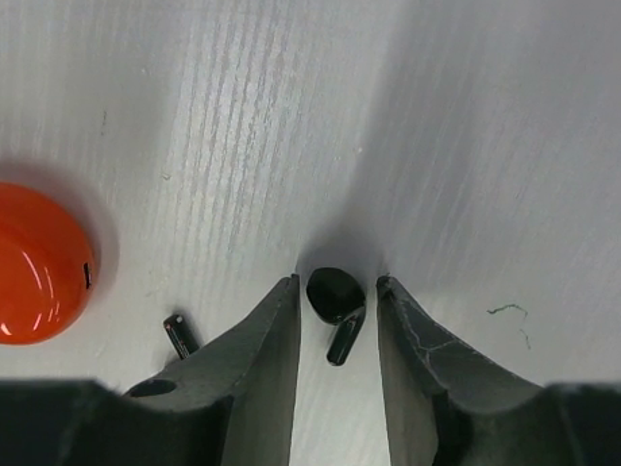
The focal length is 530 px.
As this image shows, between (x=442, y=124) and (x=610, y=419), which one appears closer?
(x=610, y=419)

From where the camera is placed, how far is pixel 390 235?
0.144 meters

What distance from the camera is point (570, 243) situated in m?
0.136

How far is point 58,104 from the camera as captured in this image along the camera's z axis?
146mm

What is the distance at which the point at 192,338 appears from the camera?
16.8cm

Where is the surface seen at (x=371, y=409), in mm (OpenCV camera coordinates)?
(20, 57, 169)

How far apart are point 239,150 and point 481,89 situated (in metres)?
0.064

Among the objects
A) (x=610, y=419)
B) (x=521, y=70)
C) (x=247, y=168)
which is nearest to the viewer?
(x=610, y=419)

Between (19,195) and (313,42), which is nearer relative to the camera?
(313,42)

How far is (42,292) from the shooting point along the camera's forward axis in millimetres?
149

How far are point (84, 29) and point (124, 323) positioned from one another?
0.088 meters

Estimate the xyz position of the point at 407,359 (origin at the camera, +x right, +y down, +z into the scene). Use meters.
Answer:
(0.016, 0.021, 0.089)

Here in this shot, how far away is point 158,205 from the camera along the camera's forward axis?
0.502 ft

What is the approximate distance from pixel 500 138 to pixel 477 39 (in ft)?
0.080

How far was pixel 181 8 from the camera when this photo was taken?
0.130 meters

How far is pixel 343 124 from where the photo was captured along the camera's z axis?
0.134m

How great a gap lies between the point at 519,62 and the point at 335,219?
0.200 feet

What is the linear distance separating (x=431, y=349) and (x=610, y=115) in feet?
0.252

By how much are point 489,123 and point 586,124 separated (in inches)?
0.92

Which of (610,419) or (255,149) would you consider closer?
(610,419)

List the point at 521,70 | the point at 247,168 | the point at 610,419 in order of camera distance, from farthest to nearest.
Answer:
1. the point at 247,168
2. the point at 521,70
3. the point at 610,419

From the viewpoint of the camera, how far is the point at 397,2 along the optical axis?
0.395ft

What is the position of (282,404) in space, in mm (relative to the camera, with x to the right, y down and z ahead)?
(-5, 32, 99)
